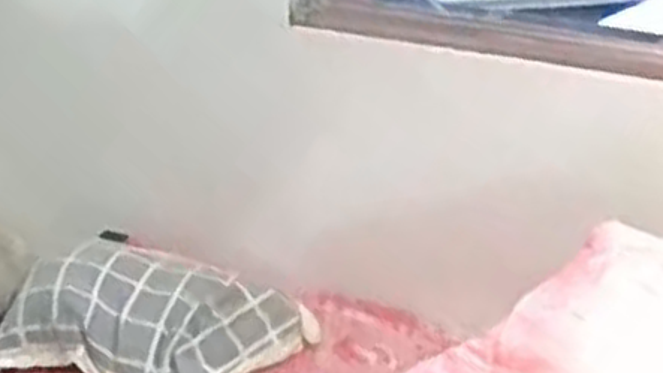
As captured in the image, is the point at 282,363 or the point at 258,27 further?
the point at 258,27

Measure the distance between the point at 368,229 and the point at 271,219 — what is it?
20.2 centimetres

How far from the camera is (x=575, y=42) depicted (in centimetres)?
155.6

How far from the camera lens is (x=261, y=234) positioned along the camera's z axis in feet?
6.914

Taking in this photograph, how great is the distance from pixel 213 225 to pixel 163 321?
0.716m

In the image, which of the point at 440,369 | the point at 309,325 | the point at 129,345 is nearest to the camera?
the point at 440,369

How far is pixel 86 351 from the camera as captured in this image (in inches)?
58.80

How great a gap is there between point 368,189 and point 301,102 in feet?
0.697

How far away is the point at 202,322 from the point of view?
1536 mm

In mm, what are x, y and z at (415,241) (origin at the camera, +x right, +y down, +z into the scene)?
(157, 105, 2001)

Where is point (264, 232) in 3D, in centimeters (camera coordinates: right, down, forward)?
(-13.7, 9.4, 210.9)

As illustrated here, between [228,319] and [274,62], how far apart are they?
2.164 ft

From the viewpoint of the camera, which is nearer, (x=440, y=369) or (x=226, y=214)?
(x=440, y=369)

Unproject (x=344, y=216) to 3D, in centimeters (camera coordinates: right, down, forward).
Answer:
(2.5, 5.9, 204.5)

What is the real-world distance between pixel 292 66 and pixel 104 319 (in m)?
0.752

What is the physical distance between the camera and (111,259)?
158.6 cm

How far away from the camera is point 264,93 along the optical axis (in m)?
2.086

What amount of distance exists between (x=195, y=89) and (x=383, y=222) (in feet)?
1.524

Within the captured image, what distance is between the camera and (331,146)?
2.025 meters

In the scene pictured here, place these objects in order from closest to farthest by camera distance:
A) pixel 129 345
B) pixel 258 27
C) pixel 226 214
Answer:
pixel 129 345 < pixel 258 27 < pixel 226 214

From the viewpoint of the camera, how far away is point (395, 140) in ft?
6.545

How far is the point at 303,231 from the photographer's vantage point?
2.089m

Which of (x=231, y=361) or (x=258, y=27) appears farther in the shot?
(x=258, y=27)
